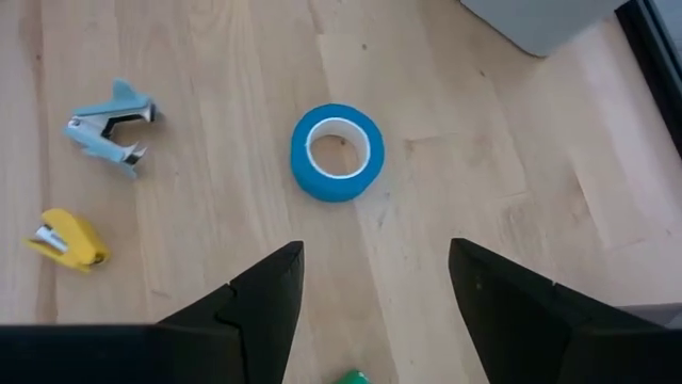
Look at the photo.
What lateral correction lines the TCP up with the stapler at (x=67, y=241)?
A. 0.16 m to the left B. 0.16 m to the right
A. 0.16 m to the left
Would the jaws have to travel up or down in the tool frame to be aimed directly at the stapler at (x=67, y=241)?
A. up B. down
B. down
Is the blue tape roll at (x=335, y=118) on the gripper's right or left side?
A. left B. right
A. left
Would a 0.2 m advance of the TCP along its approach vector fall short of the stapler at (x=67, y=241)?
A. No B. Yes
A. No
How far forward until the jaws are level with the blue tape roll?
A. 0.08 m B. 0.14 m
B. 0.14 m
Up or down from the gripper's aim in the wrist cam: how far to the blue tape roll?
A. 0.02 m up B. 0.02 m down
A. 0.02 m up
